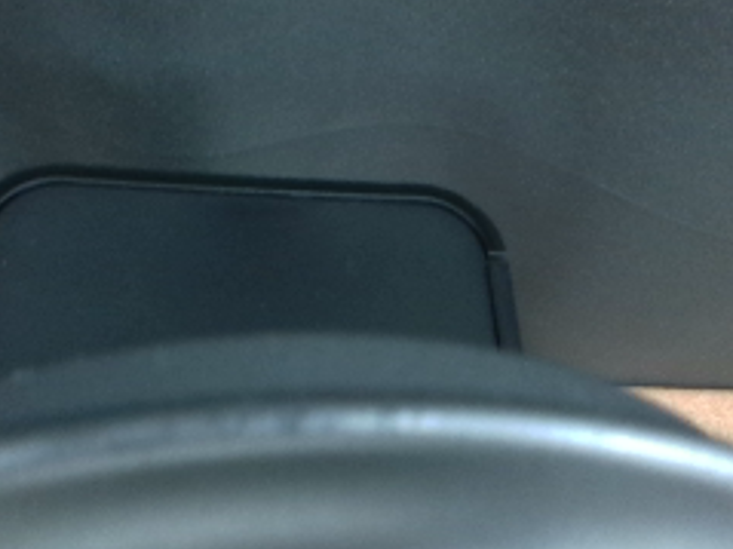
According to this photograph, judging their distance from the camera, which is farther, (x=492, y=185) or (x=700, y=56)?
(x=492, y=185)

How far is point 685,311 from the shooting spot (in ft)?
1.53

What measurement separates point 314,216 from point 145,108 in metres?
0.15

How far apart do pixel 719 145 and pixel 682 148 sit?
1.3 centimetres

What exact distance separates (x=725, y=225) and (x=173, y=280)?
0.27 m

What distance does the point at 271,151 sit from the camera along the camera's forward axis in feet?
1.22

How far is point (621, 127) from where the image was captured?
1.168 ft

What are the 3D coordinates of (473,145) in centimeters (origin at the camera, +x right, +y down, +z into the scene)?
(4.4, -5.2, 38.4)

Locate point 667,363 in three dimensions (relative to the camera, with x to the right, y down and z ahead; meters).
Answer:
(0.168, 0.050, 0.533)

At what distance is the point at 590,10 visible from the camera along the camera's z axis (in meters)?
0.31

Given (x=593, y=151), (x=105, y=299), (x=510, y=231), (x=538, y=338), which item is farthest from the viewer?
(x=538, y=338)

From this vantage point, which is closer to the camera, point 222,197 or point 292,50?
point 222,197

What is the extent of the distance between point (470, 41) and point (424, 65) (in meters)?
0.02

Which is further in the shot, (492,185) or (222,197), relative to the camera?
(492,185)

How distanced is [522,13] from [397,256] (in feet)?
0.47

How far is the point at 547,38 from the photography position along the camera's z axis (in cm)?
32.7

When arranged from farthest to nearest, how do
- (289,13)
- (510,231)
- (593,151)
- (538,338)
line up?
(538,338) → (510,231) → (593,151) → (289,13)

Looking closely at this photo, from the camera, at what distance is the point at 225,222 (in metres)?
0.21

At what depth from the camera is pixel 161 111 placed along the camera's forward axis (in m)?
0.34

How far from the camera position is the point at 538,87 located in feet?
1.15

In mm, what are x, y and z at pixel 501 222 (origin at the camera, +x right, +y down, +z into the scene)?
(62, -24, 431)

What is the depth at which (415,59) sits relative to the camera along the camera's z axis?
33.9 centimetres
